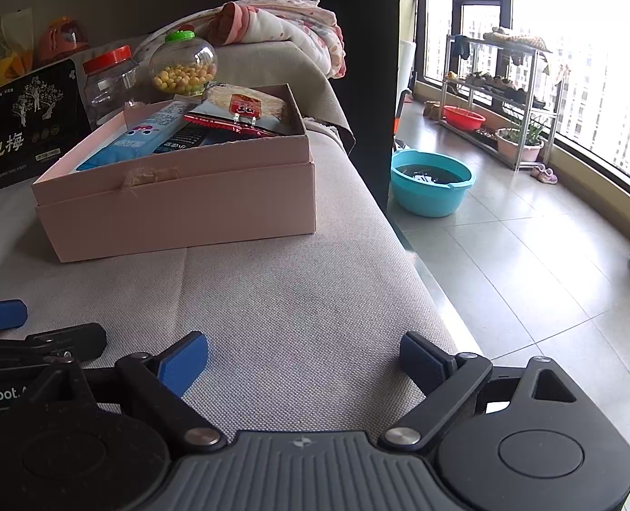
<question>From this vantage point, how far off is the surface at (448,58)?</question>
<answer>About 2218 mm</answer>
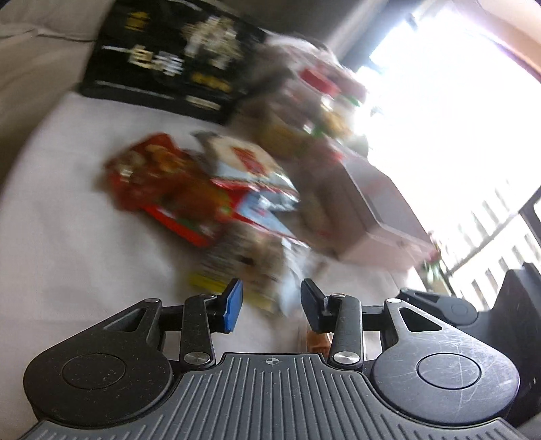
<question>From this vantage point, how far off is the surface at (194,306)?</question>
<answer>About 88 mm</answer>
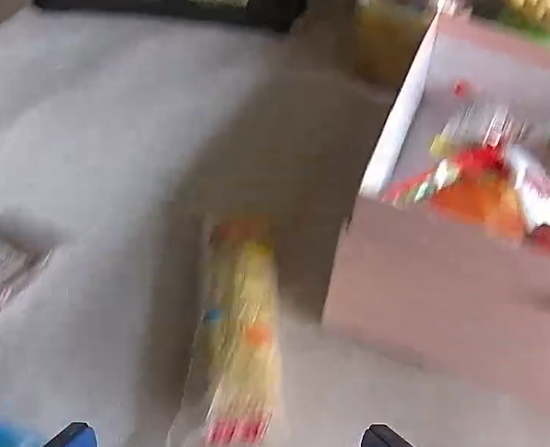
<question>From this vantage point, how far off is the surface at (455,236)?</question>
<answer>About 173 mm</answer>
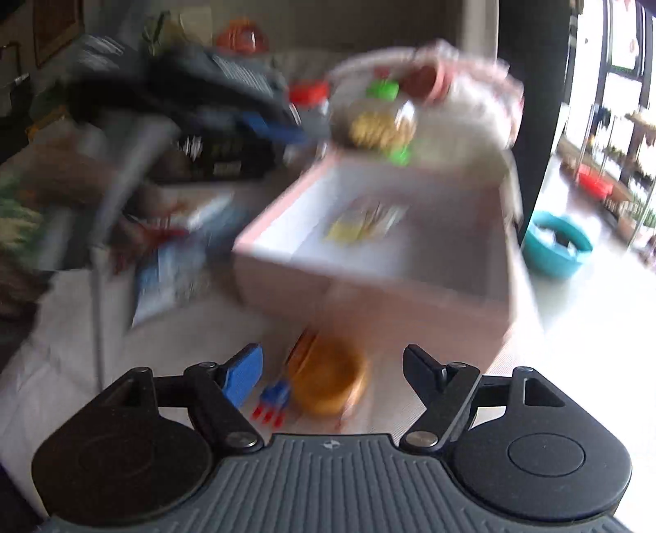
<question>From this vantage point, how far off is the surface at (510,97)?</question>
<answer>About 388 mm</answer>
